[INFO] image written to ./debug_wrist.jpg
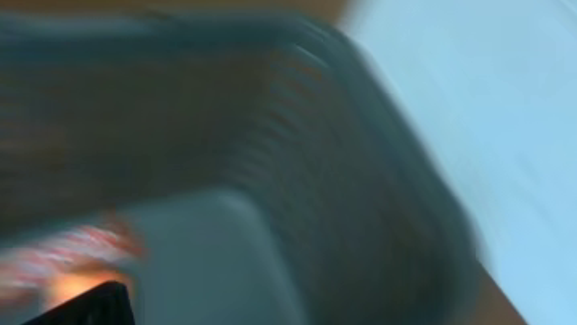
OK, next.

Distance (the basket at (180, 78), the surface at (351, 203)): 19 centimetres
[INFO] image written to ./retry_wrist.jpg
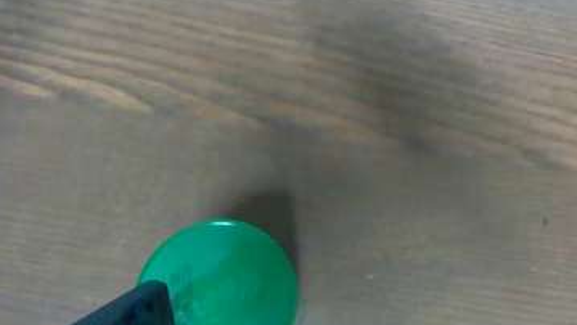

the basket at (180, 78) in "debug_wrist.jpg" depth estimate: 46 centimetres
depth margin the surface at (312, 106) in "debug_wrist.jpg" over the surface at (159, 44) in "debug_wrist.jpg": 8 centimetres
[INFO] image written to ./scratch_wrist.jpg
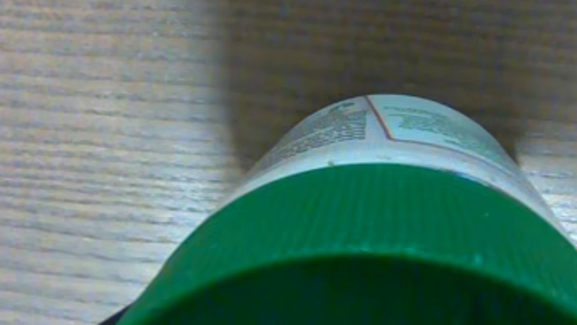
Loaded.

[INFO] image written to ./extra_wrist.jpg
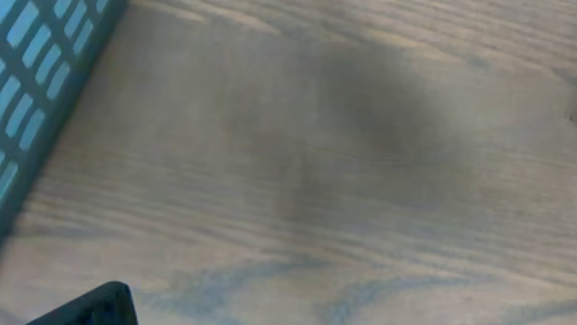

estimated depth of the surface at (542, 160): 40 centimetres
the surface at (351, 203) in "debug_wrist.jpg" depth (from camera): 49 centimetres
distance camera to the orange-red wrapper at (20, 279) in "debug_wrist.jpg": 50 centimetres
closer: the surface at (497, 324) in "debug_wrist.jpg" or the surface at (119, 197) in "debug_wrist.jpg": The surface at (119, 197) in "debug_wrist.jpg"
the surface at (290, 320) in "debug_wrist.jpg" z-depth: 56 centimetres
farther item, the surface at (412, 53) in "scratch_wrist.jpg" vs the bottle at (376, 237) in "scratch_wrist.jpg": The surface at (412, 53) in "scratch_wrist.jpg"
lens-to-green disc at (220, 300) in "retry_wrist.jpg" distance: 22 centimetres
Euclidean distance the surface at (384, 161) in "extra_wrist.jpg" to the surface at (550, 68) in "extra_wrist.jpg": 18 centimetres
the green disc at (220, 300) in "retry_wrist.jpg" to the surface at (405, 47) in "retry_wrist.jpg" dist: 22 centimetres
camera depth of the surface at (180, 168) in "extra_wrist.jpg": 40 centimetres
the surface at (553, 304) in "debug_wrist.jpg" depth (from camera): 64 centimetres
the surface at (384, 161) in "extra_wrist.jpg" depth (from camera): 40 centimetres
